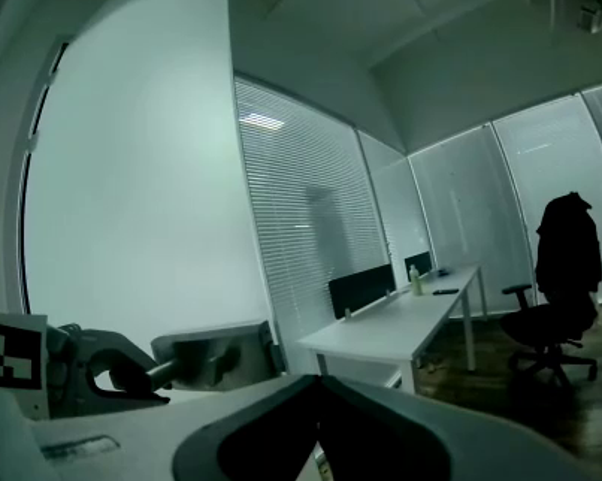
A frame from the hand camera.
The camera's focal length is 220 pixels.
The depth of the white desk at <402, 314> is 106.7cm.
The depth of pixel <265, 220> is 113.9cm.
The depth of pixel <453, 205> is 235.4cm.
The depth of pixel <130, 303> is 67.8cm.
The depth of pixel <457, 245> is 233.8cm.
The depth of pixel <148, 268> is 74.7cm.
